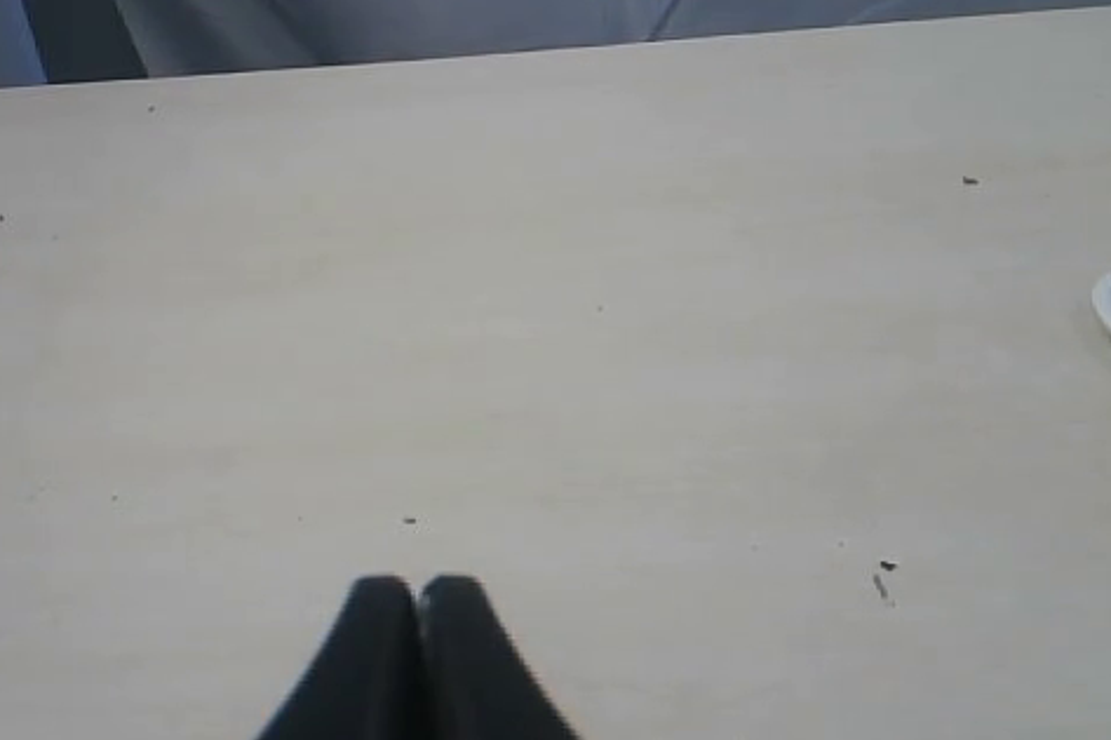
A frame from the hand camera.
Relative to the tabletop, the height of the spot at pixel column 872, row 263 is 0.0 centimetres.
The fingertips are 16.0 centimetres off the tabletop.
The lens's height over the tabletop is 25.6 centimetres.
